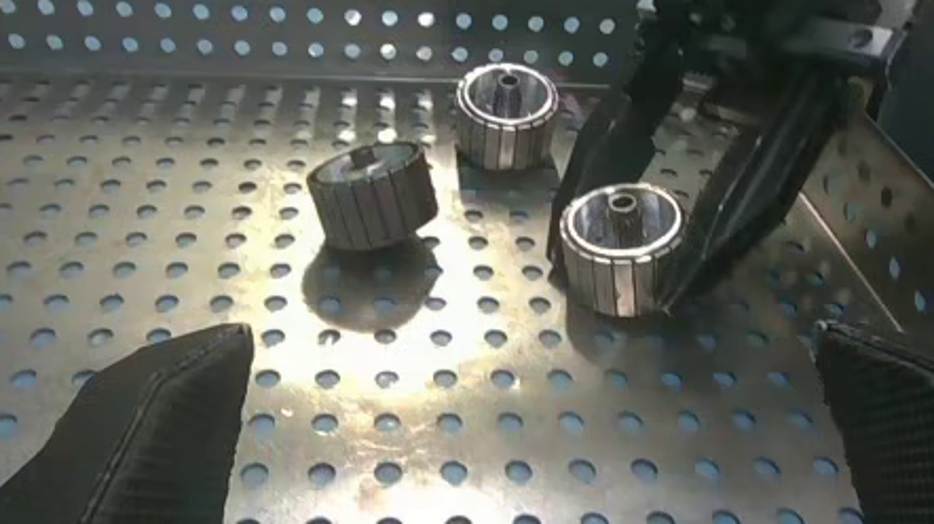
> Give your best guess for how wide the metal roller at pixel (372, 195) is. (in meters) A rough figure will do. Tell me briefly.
Edge to edge, the metal roller at pixel (372, 195) spans 0.04 m.
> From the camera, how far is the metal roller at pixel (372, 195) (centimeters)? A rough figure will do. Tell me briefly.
The estimated depth of the metal roller at pixel (372, 195) from the camera is 24 cm.
